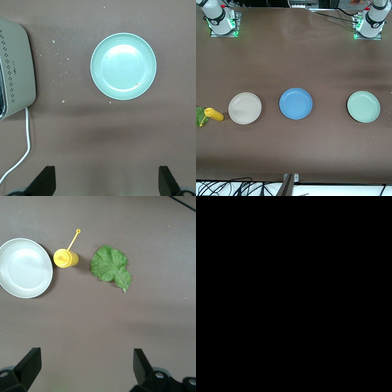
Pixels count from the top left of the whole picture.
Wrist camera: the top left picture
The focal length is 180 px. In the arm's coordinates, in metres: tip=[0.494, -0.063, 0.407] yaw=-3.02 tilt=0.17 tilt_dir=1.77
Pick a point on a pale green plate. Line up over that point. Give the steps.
Pale green plate: at (123, 65)
Going straight down, the gripper lands at: (113, 90)
Error right in the image ≈ 0.034 m
Error up in the image ≈ 0.075 m
Image right, in the arm's axes = (cos(yaw), sin(yaw)) = (cos(-3.02), sin(-3.02)) = (-0.993, -0.121)
Image up, in the arm's axes = (-sin(yaw), cos(yaw)) = (0.121, -0.993)
Move = error right × image right + error up × image up = 0.034 × (-0.993, -0.121) + 0.075 × (0.121, -0.993) = (-0.025, -0.079) m
New position = tip + move = (0.494, -0.063) + (-0.025, -0.079) = (0.469, -0.142) m
Distance to move = √((-0.025)² + (-0.079)²) = 0.083 m
Lined up before moving (within 0.02 m)? 0.083 ≥ 0.02, so no
